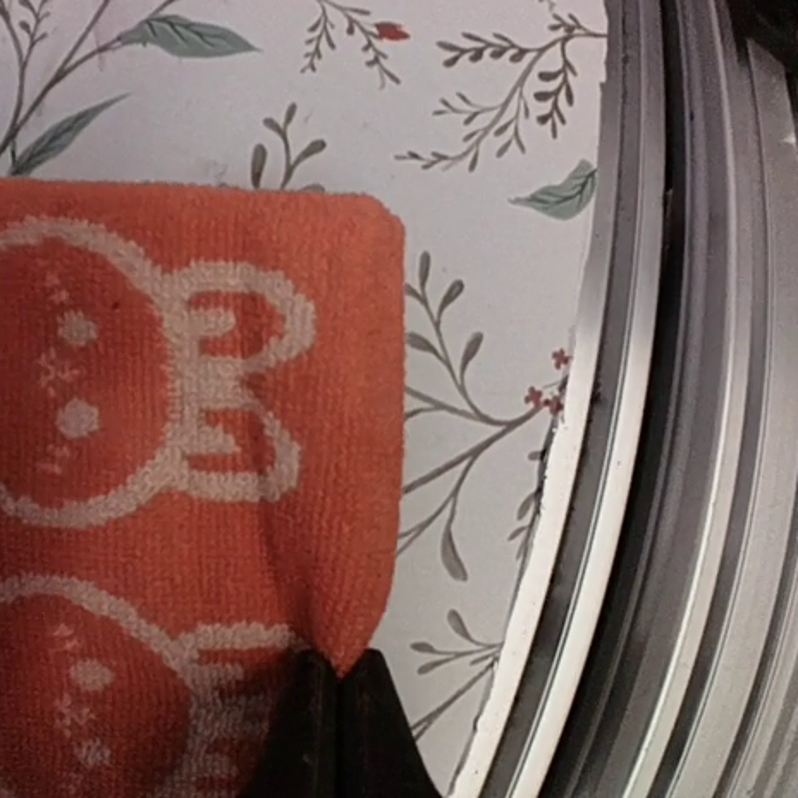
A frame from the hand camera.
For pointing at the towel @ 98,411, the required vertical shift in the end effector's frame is up.
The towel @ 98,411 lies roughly 6.0 centimetres from the fingertips.
